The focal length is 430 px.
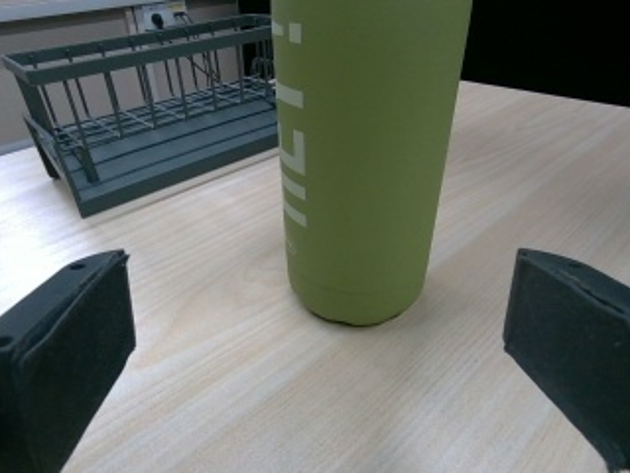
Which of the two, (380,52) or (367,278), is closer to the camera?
(380,52)

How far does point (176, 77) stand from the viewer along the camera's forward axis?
1692 mm

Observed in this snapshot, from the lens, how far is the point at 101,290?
80 mm

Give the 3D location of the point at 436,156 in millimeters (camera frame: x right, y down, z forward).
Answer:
(45, -30, 164)

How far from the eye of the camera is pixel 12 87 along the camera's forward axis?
130.0cm

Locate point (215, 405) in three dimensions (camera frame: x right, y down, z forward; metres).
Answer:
(-0.040, 0.068, 0.170)

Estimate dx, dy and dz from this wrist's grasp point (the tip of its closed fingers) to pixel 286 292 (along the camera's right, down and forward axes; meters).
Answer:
(-0.017, 0.022, 0.113)

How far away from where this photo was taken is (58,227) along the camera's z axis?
0.29 m

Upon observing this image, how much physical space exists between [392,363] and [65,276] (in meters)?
0.14

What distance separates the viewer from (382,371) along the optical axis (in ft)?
0.60

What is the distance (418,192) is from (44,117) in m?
0.27

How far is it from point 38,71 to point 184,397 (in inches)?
8.59

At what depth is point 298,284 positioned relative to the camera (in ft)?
0.68

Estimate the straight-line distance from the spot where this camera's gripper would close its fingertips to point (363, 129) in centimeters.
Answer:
5.8

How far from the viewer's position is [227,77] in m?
1.81

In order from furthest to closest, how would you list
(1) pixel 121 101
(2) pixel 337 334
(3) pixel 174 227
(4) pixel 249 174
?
(1) pixel 121 101 → (4) pixel 249 174 → (3) pixel 174 227 → (2) pixel 337 334

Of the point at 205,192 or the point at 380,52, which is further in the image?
the point at 205,192

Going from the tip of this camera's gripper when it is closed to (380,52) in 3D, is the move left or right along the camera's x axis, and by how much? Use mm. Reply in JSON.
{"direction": "right", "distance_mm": 19}

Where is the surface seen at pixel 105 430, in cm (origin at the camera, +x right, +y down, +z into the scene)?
(-8.2, 7.6, 16.0)

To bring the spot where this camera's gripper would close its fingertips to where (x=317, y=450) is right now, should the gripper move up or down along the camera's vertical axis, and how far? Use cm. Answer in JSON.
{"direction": "down", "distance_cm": 7.0}

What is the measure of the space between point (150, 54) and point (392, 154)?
223 millimetres

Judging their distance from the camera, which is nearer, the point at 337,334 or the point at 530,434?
the point at 530,434

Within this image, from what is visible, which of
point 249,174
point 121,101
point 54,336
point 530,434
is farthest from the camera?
point 121,101

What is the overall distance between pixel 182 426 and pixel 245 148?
10.44 inches

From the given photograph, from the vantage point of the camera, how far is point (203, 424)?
0.16 meters

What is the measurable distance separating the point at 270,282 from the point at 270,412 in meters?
0.08

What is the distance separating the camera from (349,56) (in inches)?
5.33
